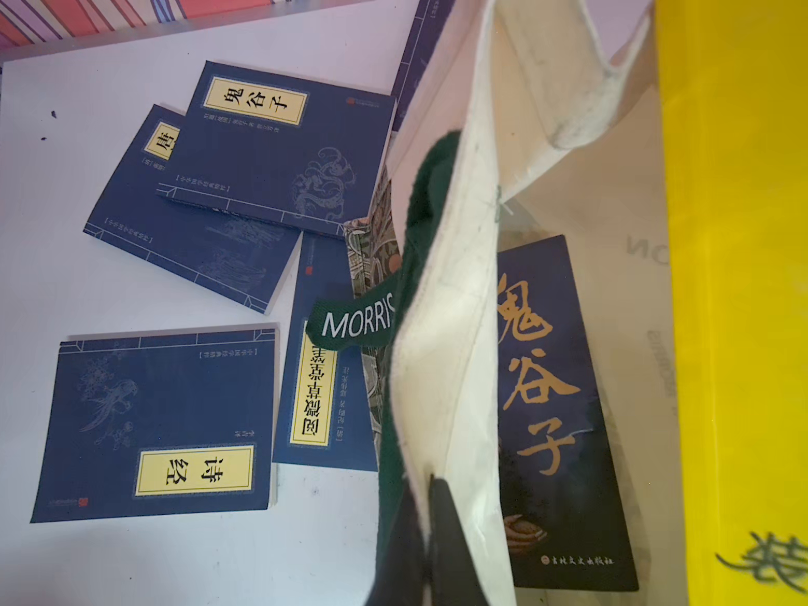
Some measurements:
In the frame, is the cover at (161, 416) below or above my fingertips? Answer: Above.
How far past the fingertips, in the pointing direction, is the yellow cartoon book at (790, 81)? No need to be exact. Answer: 24 millimeters.
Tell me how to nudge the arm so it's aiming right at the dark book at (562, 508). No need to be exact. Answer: Right: 92 millimeters and down: 124 millimeters.
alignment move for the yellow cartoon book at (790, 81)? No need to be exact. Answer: Right: 79 millimeters and up: 95 millimeters.
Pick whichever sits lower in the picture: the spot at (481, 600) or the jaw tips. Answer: The spot at (481, 600).
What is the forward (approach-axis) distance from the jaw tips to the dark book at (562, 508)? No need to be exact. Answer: 84 millimeters.
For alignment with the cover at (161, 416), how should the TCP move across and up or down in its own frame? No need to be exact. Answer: Left: 215 millimeters and down: 119 millimeters.
